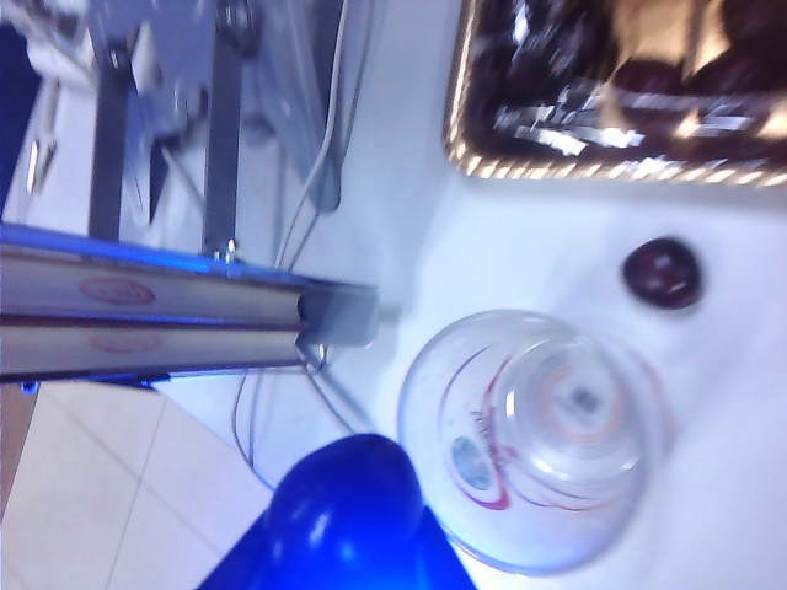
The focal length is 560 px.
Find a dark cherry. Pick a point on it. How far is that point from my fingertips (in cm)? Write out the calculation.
Where the fingertips would meet: pixel (348, 510), depth ~ 9.6 cm
Dark cherry: pixel (662, 275), depth ~ 21.9 cm
Ahead = object depth - fingertip depth = 21.9 - 9.6 = 12.3 cm
Right of the fingertips ~ 11.1 cm
Down from the fingertips ~ -4.4 cm
Straight-line distance = sqrt(ahead**2 + right**2 + down**2) = sqrt(12.3**2 + 11.1**2 + (-4.4)**2) = 17.1 cm
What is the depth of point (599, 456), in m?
0.241
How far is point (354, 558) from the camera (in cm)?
8.4
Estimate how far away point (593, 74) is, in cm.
23.5
